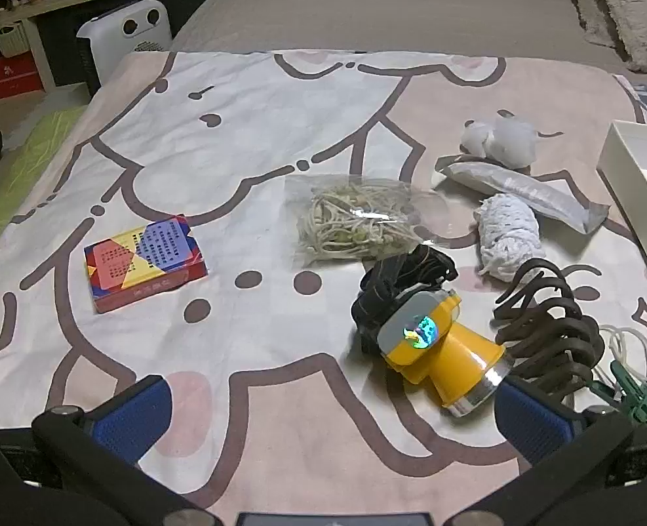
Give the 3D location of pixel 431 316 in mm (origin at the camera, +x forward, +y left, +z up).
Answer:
(253, -57, -28)

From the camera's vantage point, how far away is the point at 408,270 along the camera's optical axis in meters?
0.29

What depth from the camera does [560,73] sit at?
555 millimetres

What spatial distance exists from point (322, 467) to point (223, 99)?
0.44 m

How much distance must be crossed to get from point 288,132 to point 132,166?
0.535 feet

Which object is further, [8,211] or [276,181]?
[8,211]

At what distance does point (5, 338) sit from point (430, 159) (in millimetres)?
403

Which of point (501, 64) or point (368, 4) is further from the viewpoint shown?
point (368, 4)

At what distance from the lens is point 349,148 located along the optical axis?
1.547 feet

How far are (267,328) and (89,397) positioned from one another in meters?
0.13

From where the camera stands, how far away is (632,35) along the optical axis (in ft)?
2.12

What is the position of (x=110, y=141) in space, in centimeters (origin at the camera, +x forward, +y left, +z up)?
(49.4, 23.6, 13.5)

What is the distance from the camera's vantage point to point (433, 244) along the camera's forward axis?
379 millimetres

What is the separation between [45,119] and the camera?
0.86 m

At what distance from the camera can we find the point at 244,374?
300 millimetres

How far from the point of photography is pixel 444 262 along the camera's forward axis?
0.29 m

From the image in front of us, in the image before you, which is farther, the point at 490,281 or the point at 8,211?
the point at 8,211
